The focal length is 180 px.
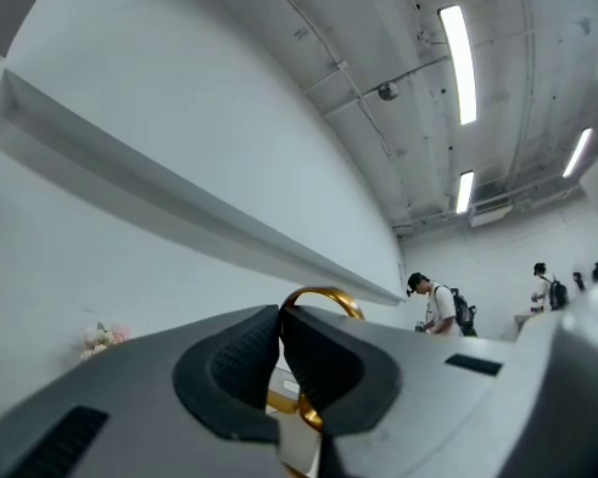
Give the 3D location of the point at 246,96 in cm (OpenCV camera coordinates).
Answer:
(-27.5, -78.2, 79.5)

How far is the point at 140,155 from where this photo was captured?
36.7cm

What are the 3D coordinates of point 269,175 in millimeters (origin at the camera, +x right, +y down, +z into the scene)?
(-137, -302, 828)

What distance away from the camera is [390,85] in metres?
1.318

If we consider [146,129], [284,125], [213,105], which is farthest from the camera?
[284,125]

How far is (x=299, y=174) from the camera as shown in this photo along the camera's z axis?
3.519 ft

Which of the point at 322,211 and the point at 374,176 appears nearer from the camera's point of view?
the point at 322,211

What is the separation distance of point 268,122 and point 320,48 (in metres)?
1.140

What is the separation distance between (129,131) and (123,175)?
17.6 cm

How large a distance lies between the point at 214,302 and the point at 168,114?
27.81 inches

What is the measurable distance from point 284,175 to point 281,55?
1420 mm

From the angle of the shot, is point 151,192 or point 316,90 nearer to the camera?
point 151,192

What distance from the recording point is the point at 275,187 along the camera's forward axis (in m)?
0.849

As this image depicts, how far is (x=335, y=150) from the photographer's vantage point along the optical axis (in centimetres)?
190.7

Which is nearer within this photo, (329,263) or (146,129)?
(146,129)

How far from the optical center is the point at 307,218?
104.1 cm

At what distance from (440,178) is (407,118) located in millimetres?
1592

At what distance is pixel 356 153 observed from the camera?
2.385m

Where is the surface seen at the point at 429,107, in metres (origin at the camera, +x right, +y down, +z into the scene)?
(1.788, -1.638, 1.802)

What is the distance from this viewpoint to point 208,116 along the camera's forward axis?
571 mm

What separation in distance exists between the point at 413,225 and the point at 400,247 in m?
0.734

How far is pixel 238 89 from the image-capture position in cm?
74.5

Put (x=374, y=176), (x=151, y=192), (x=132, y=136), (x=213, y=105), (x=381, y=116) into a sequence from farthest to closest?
1. (x=374, y=176)
2. (x=381, y=116)
3. (x=213, y=105)
4. (x=151, y=192)
5. (x=132, y=136)
